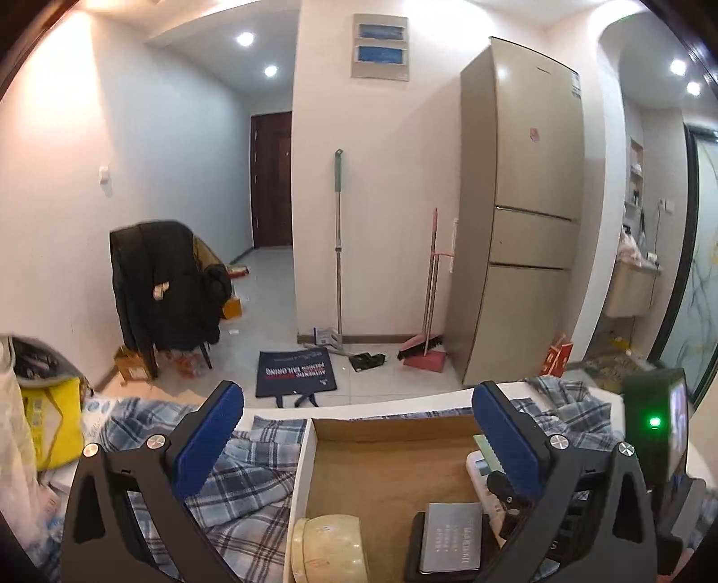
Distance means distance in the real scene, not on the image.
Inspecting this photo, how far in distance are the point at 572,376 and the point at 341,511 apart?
185.8 cm

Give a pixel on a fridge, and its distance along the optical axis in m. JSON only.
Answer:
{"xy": [516, 224], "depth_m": 0.998}

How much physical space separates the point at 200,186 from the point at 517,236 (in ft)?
9.282

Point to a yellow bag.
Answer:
(50, 431)

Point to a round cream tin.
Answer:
(328,550)

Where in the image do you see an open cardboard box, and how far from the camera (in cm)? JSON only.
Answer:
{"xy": [382, 467], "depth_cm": 24.5}

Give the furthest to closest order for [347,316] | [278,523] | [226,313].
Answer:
[226,313] → [347,316] → [278,523]

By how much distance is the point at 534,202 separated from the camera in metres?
0.948

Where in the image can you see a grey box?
[451,543]

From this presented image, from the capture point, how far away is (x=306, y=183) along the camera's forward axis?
1.376 metres

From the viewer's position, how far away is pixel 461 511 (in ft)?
0.539

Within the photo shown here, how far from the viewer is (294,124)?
1.238 meters

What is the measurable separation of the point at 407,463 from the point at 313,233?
1.389 metres

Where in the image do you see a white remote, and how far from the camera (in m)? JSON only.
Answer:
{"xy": [478, 471], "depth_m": 0.218}

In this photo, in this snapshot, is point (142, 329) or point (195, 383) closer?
point (142, 329)

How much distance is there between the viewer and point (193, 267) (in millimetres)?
1109

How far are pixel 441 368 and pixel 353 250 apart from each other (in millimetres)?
839

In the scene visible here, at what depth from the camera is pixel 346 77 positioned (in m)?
1.126

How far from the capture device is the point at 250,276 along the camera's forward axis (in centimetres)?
293.5

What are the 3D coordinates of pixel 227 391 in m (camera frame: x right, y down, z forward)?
(-0.049, 0.033, 0.091)

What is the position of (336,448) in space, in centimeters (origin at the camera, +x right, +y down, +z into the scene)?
(-2.4, 15.5, 26.5)

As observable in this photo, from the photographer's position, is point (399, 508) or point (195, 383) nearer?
point (399, 508)

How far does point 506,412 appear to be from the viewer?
7.9 centimetres
